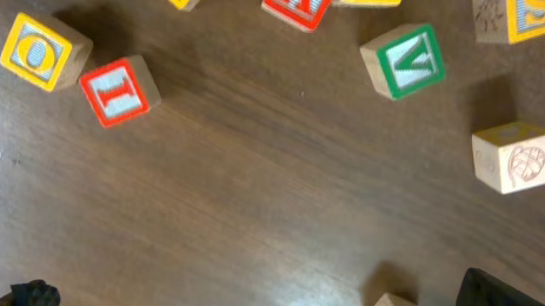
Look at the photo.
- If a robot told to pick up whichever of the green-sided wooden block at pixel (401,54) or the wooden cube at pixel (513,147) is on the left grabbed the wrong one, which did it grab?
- the wooden cube
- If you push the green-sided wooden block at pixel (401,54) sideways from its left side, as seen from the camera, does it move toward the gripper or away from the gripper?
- away from the gripper
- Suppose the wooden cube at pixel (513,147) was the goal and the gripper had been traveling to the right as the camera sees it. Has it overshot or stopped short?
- stopped short
